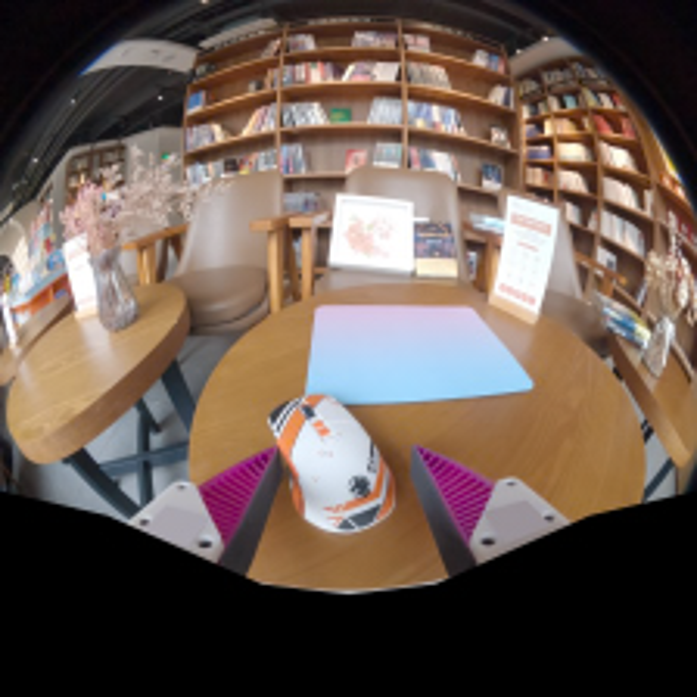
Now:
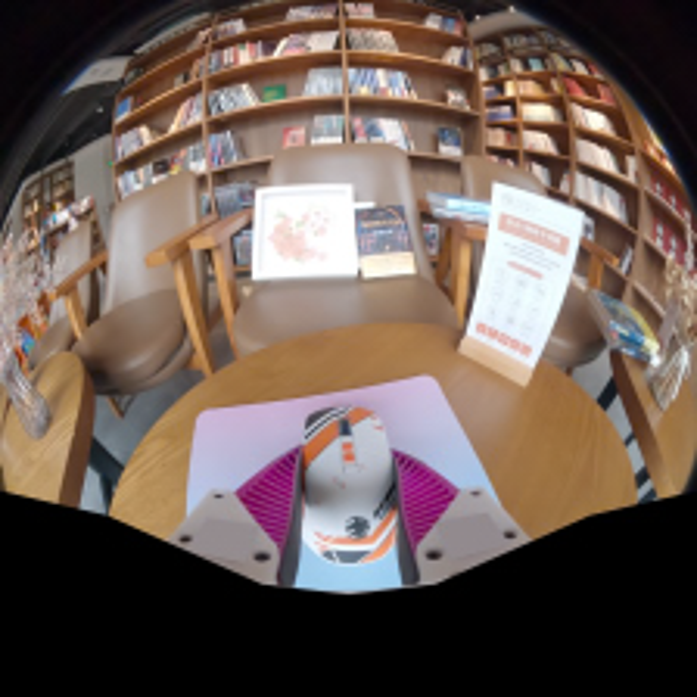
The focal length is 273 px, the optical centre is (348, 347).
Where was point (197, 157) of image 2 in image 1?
[268, 162]
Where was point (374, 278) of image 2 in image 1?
[426, 276]
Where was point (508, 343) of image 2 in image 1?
[520, 297]
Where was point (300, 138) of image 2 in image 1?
[361, 160]
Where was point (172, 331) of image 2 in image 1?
[256, 289]
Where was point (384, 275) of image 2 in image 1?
[433, 274]
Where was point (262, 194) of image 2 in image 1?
[341, 199]
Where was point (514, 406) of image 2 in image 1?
[525, 331]
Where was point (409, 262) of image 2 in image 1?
[453, 267]
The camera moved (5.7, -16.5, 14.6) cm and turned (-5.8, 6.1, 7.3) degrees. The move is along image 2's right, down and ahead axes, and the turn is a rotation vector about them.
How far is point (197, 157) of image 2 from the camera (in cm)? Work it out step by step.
In image 1: (268, 162)
Lens distortion: too large to triangulate
Depth: about 117.9 cm
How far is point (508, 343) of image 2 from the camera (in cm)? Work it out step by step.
In image 1: (520, 297)
Lens distortion: too large to triangulate
Depth: about 28.5 cm
